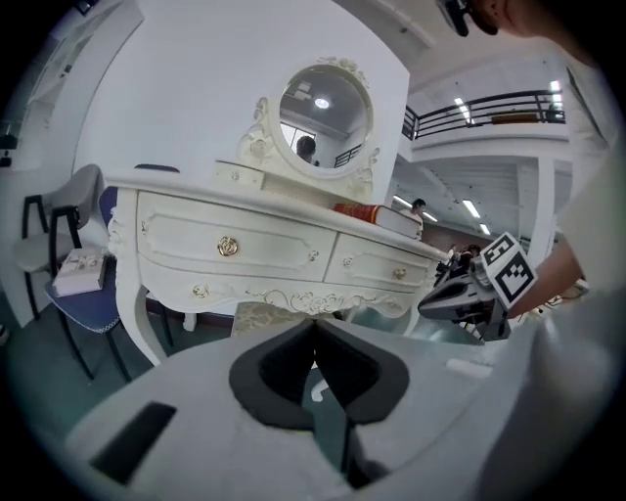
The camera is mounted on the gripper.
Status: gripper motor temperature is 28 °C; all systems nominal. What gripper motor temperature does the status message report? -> The reported gripper motor temperature is 28 °C.
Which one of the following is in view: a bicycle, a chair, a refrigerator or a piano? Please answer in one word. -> Chair
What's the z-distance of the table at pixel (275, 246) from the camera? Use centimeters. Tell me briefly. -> Approximately 26.5 centimeters.
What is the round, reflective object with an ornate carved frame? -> A dressing table mirror
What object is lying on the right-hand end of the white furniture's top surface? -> It is a thick book with a red cover.
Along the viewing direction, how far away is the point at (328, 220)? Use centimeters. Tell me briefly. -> Estimated at 27.1 centimeters.
